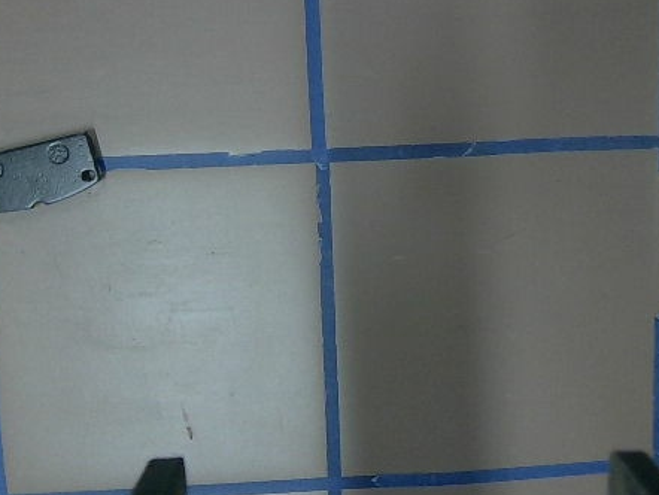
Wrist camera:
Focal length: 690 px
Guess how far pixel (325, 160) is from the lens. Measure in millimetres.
476 mm
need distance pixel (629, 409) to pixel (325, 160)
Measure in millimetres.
288 mm
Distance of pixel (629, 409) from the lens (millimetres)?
510 mm
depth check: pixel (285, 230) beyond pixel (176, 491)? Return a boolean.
true
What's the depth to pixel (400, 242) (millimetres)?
486 mm
